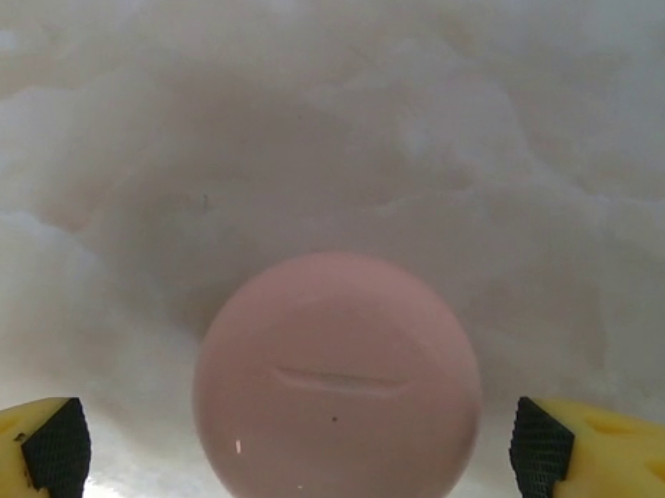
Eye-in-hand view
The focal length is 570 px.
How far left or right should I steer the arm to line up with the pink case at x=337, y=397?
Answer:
right 0.006 m
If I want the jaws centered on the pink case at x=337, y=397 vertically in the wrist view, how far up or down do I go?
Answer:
up 0.006 m
